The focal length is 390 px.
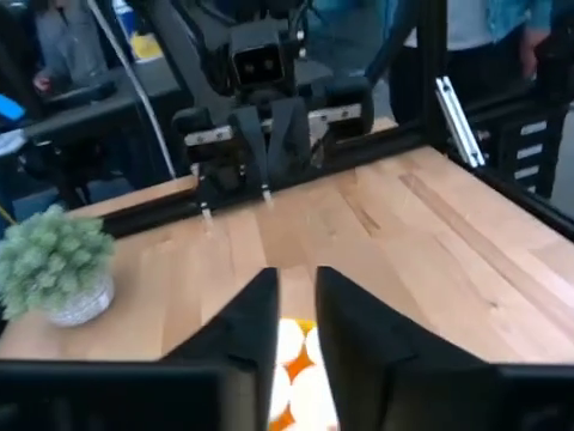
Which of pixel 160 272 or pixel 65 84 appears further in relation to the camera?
pixel 65 84

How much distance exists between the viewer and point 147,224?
644 mm

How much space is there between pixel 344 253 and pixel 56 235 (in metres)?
0.345

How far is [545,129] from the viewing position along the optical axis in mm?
712

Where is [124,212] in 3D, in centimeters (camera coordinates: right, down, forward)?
(-29.2, -0.5, 67.9)

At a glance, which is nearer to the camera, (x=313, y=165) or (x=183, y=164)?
(x=313, y=165)

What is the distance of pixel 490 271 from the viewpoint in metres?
0.422

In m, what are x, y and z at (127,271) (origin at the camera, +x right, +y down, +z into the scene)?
(-0.236, 0.082, 0.556)

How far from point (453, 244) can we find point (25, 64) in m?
0.948

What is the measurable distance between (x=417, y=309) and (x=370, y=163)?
1.097ft

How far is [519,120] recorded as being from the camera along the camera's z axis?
692mm

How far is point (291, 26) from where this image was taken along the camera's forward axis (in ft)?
1.141

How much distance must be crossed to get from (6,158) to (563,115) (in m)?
1.846

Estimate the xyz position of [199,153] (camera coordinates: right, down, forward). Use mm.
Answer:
(-90, -62, 389)

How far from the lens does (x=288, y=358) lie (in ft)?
0.968

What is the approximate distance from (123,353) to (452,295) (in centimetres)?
36.3

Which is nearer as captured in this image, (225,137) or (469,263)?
(225,137)

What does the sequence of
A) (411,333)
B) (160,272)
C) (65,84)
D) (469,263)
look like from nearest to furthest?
(411,333)
(469,263)
(160,272)
(65,84)

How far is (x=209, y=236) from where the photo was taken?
0.589 m

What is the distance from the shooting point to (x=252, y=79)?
351 millimetres

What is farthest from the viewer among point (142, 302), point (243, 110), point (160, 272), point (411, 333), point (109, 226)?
point (109, 226)

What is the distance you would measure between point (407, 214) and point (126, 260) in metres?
0.419

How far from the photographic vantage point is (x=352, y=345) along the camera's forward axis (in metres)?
0.083
